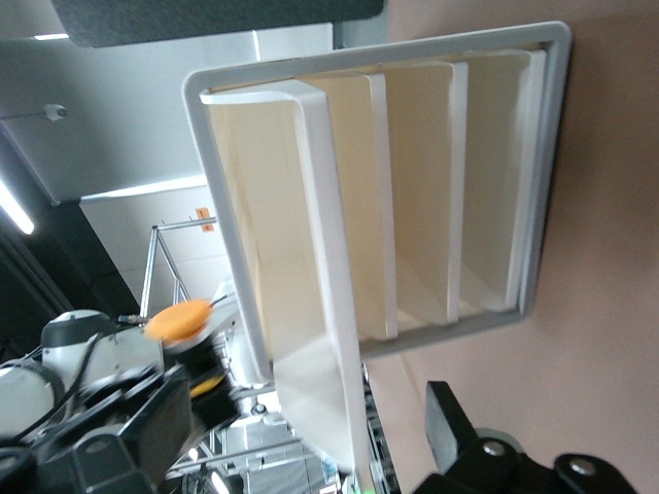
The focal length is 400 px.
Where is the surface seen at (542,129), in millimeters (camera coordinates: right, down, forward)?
(176, -103, 333)

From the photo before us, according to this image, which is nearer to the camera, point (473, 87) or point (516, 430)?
point (473, 87)

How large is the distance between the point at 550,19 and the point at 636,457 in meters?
0.360

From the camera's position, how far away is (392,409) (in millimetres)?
1169

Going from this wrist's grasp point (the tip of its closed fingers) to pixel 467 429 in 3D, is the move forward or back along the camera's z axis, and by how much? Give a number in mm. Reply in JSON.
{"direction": "back", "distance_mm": 48}

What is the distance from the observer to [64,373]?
37.5cm

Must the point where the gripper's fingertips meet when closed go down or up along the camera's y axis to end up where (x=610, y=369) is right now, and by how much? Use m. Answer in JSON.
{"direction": "down", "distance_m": 0.036}

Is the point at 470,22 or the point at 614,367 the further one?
the point at 470,22

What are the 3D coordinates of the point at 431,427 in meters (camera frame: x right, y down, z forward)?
(0.035, 0.062, 0.141)

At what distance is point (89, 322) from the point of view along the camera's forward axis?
41.1 centimetres

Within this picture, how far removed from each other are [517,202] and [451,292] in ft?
0.349

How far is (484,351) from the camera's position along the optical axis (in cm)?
53.7

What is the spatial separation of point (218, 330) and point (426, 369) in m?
0.506

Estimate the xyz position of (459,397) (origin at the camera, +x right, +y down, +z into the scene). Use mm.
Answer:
(209, 241, 653)

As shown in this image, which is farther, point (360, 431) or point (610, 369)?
point (610, 369)

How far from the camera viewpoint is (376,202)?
0.338 meters

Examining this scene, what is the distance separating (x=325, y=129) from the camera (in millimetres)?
175

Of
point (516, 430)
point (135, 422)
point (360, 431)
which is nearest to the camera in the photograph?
point (135, 422)

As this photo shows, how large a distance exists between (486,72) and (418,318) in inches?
9.63

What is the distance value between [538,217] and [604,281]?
0.268 feet

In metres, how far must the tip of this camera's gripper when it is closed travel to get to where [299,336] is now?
0.245

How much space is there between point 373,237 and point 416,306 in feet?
0.393

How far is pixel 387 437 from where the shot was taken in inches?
51.87

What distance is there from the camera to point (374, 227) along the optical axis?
0.357 m

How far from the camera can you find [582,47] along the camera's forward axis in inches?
11.76

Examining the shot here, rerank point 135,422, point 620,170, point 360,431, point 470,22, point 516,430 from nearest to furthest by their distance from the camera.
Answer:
point 135,422, point 360,431, point 620,170, point 470,22, point 516,430

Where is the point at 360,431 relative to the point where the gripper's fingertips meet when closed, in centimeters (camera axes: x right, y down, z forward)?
(2.9, 5.6, 9.5)
